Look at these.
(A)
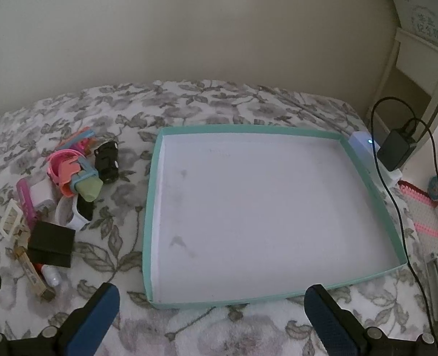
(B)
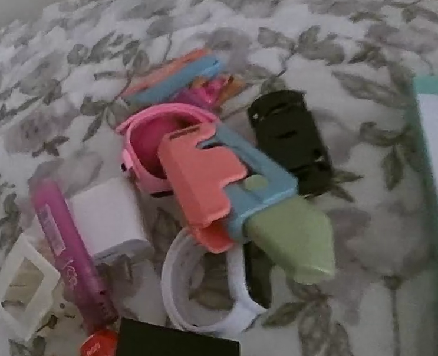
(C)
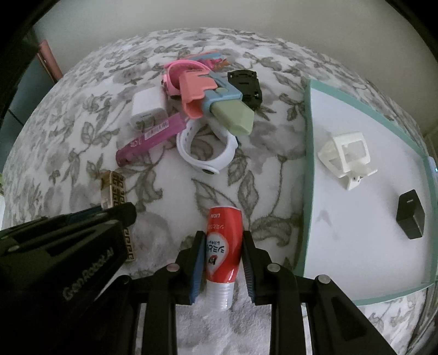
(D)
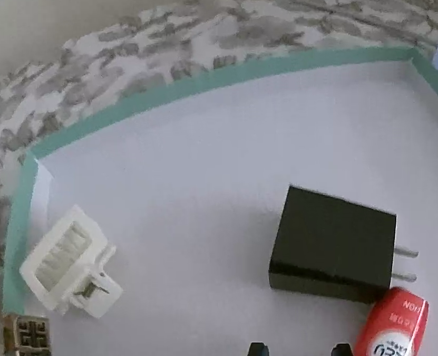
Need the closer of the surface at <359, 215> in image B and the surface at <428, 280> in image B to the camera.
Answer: surface at <428, 280> in image B
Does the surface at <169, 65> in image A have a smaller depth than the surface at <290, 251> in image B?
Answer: no
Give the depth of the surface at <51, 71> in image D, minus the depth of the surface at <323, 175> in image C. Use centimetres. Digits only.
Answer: 22.3
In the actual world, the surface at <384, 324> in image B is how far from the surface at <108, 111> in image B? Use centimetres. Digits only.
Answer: 24.6
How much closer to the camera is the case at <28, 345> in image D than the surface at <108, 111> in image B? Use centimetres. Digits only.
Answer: 16.9
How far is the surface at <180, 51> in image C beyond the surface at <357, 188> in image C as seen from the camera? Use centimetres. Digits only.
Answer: 10.2
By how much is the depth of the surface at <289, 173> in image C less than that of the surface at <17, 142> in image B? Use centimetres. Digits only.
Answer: 14.5
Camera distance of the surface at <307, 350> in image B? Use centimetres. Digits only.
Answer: 14.9
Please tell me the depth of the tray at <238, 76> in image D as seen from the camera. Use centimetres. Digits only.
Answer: 21.7
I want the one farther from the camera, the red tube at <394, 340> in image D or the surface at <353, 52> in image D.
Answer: surface at <353, 52> in image D
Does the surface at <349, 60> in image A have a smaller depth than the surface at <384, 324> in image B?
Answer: no
